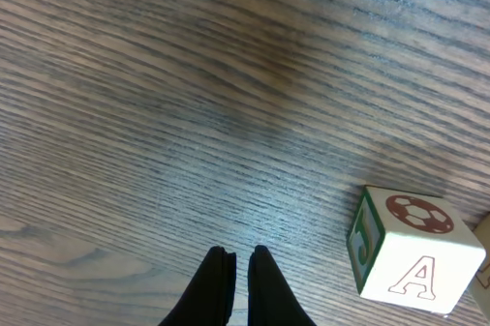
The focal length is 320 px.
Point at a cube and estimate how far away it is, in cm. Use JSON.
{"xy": [415, 249], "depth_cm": 9.6}
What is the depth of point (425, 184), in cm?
11.9
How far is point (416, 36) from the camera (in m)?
0.099
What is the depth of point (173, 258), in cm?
15.4
